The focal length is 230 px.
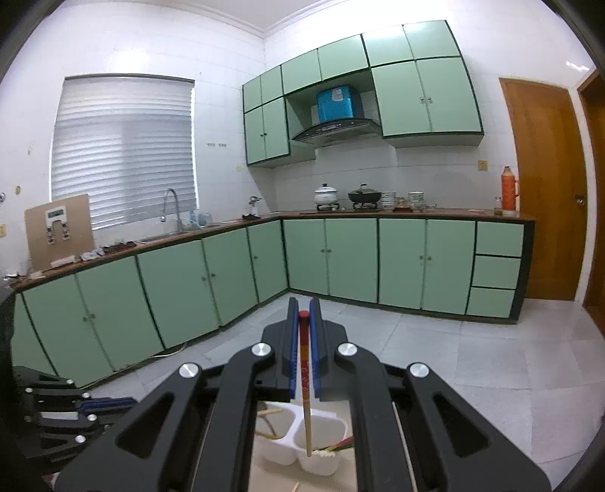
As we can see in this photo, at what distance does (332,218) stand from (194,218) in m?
1.241

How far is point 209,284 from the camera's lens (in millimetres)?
1547

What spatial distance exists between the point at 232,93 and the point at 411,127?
6.472 ft

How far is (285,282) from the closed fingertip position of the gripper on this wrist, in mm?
2181

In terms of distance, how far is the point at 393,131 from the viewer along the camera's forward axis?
146.1 centimetres

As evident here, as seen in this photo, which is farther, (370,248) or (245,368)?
(370,248)

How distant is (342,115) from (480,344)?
82.12 inches

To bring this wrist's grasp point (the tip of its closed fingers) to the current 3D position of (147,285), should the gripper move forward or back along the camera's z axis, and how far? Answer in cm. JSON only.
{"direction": "forward", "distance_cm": 107.0}

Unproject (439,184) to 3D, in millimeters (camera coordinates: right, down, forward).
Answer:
(1172, -551, 1722)

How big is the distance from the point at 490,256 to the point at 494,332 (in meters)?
0.538

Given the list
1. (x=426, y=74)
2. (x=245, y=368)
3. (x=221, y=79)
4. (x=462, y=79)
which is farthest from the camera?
(x=221, y=79)

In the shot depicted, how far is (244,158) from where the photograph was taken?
2.400 meters

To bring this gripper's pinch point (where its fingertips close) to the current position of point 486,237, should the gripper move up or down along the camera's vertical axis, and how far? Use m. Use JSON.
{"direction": "up", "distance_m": 0.102}

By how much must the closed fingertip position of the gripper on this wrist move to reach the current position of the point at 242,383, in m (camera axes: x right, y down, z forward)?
(-0.020, 0.005, -0.069)

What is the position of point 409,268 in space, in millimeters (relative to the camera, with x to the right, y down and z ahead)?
(762, 154, 1558)

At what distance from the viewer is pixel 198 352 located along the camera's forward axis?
1.368 m

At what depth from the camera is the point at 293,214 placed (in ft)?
6.998

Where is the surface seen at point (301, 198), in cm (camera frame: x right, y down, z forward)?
(-2.8, -56.7, 262.5)

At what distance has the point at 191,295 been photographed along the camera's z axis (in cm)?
144.3

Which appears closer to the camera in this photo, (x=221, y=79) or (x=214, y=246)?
(x=214, y=246)

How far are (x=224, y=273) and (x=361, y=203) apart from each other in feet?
4.105

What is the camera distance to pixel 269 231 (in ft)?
6.759

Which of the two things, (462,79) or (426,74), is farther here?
(426,74)

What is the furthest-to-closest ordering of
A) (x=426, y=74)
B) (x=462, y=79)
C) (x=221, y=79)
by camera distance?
(x=221, y=79) → (x=426, y=74) → (x=462, y=79)

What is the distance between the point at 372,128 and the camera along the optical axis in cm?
167.8

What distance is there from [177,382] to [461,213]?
168.5 cm

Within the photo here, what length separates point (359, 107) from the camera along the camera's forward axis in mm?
1863
